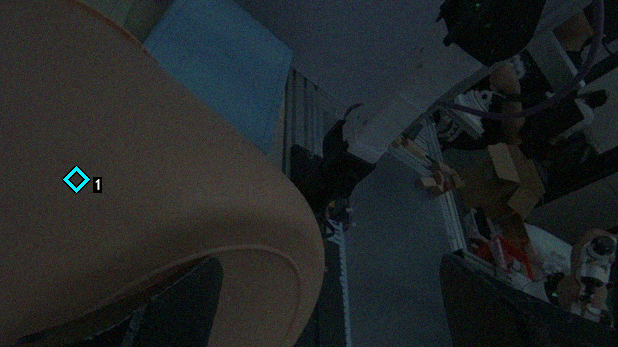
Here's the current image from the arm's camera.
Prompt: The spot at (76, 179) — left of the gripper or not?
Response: yep

